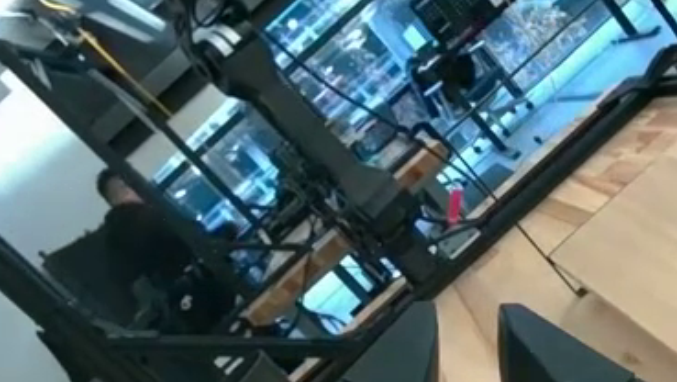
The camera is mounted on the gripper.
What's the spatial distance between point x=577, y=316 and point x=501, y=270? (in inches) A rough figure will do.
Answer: roughly 8 in
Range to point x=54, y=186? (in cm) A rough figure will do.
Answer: Close to 398 cm.
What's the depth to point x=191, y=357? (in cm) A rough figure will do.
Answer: Depth: 77 cm.
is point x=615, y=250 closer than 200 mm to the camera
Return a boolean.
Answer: false
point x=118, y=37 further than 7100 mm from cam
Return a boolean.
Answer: false
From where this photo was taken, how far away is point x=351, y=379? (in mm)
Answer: Around 73 mm.
